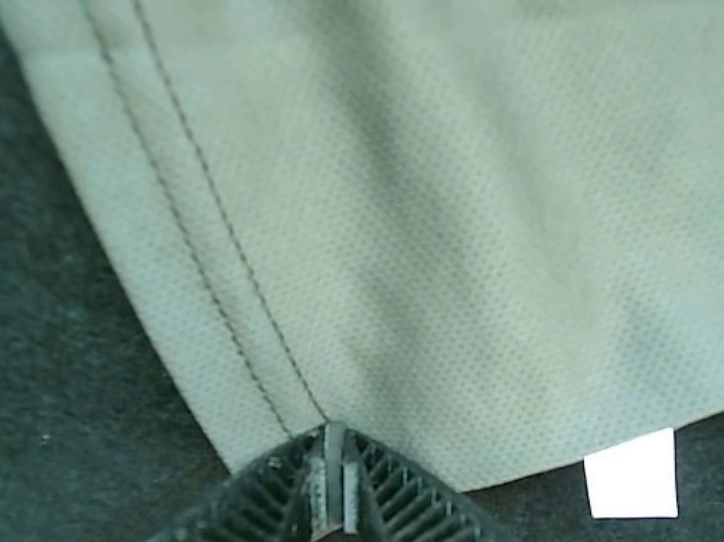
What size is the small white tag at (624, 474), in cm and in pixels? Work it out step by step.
Real span ≈ 2.0 cm
Edge pixels: (586, 476), (674, 472)
Span in the image = √((674 - 586)² + (476 - 472)²) = 88 px
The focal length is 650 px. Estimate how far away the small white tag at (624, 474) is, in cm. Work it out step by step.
Depth = focal length × real span / span in the image = 650 × 2.0 / 88 = 14.8 cm
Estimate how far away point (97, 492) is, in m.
0.14
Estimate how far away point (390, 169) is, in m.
0.14
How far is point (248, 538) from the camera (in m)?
0.11
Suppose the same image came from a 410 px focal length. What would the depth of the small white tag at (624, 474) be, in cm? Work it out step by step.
Depth = focal length × real span / span in the image = 410 × 2.0 / 88 = 9.3 cm
